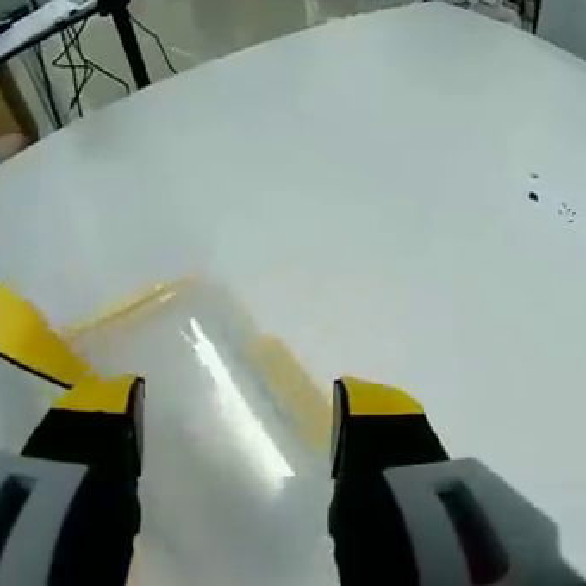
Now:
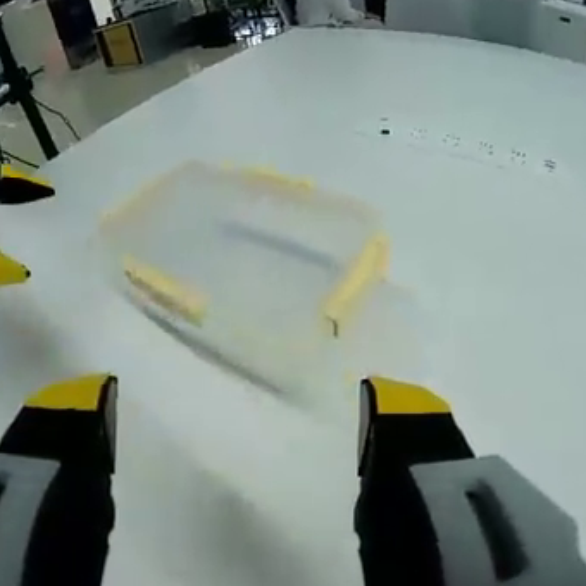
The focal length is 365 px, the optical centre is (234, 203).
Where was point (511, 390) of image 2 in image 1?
out of view
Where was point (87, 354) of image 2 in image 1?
hidden
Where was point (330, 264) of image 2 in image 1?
hidden
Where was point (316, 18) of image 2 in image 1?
out of view
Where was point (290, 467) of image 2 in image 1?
out of view
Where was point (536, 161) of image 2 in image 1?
out of view
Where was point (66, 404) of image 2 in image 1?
on the gripper
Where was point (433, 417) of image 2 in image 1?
on the gripper
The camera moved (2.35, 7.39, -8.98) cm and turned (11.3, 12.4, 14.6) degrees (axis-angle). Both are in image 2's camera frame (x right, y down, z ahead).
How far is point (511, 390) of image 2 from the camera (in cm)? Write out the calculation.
Same point in image 1: out of view, so can't triangulate
Estimated depth ≈ 14.3 cm
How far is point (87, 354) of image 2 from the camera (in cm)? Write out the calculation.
Same point in image 1: hidden, so can't triangulate
Estimated depth ≈ 24.1 cm
